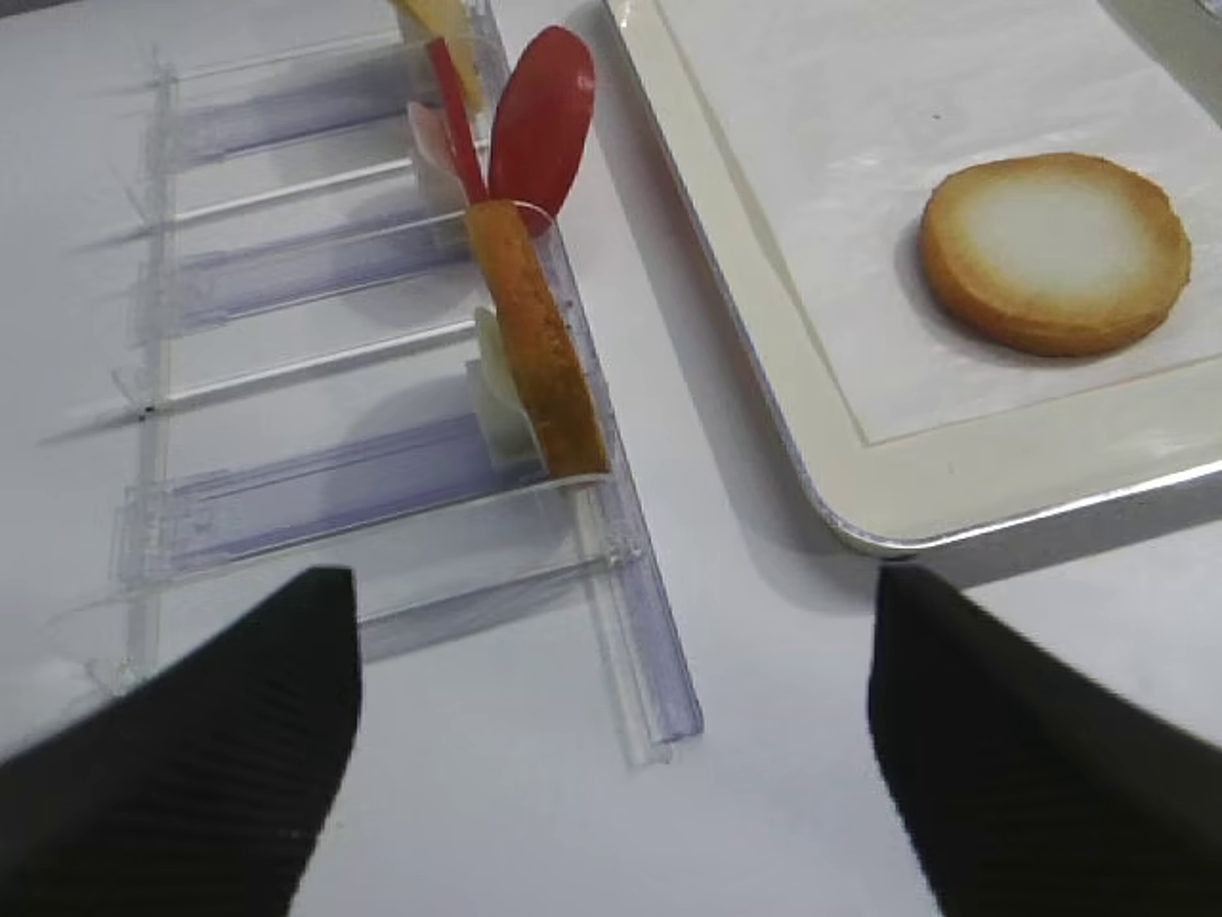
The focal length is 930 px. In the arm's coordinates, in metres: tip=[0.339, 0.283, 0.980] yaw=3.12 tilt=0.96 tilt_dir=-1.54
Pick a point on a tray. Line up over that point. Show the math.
Tray: pixel (957, 482)
Spot straight below the gripper: (664, 856)
Gap right in the picture ≈ 0.107 m
Gap up in the picture ≈ 0.116 m
Picture right, in the arm's axes = (cos(yaw), sin(yaw)) = (cos(3.12), sin(3.12)) = (-1.000, 0.022)
Picture up, in the arm's axes = (-sin(yaw), cos(yaw)) = (-0.022, -1.000)
Move = gap right × picture right + gap up × picture up = 0.107 × (-1.000, 0.022) + 0.116 × (-0.022, -1.000) = (-0.110, -0.114) m
Goal = tip + move = (0.339, 0.283) + (-0.110, -0.114) = (0.229, 0.169) m
Distance to move = √((-0.110)² + (-0.114)²) = 0.158 m
Already lined up (within 0.02 m)? 0.158 ≥ 0.02, so no
